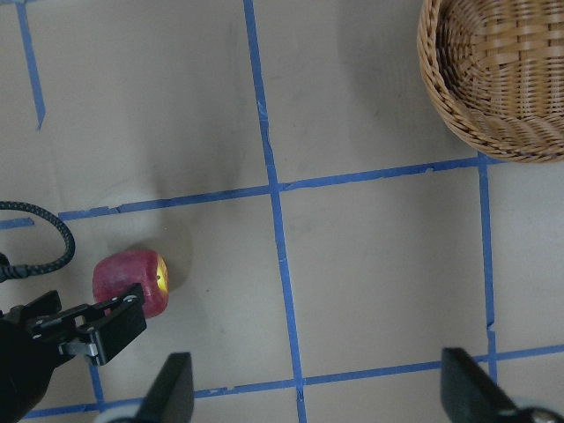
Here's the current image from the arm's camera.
What is the vector from the point where the gripper's fingertips close together to the red apple? Camera axes: x right, y down, z forward. Unit: inches.
=> (-6.8, 0.0, 10.0)
